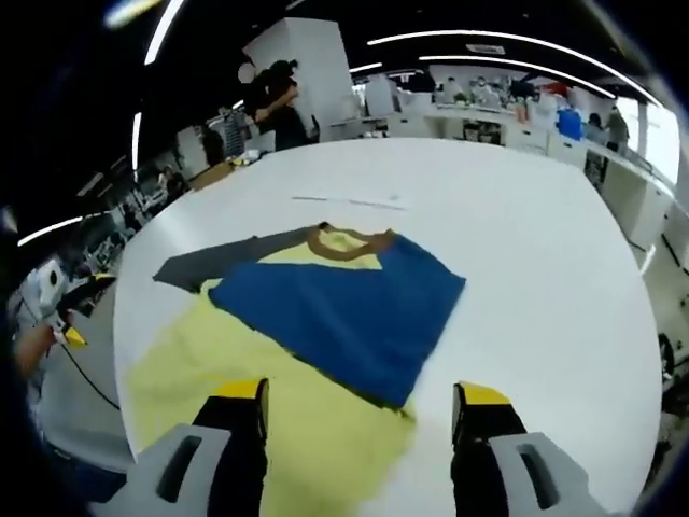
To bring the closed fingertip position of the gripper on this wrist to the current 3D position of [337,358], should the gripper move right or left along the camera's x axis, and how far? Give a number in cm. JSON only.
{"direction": "left", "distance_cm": 2.7}

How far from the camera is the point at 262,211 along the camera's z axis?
493 millimetres

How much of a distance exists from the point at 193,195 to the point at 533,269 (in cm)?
161.8

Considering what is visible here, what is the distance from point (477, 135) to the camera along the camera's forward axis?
3436mm

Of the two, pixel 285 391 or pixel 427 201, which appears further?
pixel 427 201

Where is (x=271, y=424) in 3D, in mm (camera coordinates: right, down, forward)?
(-71, 124, 153)

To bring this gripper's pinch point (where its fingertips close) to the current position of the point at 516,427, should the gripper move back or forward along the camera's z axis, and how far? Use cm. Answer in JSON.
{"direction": "back", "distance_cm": 7.3}

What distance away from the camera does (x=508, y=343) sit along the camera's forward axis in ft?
0.54

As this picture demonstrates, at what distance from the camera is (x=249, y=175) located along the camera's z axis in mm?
924

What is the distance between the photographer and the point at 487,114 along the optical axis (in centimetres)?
168.8

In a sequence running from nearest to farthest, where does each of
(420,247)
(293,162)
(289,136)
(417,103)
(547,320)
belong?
(547,320) < (420,247) < (293,162) < (289,136) < (417,103)

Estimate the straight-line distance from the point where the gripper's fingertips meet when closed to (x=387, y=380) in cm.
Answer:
4.4

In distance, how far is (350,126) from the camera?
2.58 metres

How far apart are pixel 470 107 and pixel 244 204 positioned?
534.0 cm

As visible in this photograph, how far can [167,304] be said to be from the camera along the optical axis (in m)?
0.32

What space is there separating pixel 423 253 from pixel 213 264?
358 millimetres

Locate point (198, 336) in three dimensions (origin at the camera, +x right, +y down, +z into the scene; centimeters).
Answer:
(-20.4, 7.7, 23.8)

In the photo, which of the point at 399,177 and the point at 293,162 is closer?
the point at 399,177

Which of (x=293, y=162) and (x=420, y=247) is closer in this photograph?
(x=420, y=247)

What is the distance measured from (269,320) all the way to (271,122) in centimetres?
156.7

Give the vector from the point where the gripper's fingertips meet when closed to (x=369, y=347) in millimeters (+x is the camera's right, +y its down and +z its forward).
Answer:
(0, 5, 60)

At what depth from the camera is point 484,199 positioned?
343 millimetres

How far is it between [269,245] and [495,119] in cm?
228.2

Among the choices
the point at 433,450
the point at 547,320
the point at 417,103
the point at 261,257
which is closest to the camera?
the point at 433,450

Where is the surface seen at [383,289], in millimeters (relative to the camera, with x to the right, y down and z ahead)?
(29, 13, 235)

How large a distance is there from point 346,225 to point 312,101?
2.73 meters

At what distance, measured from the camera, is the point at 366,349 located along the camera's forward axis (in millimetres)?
187
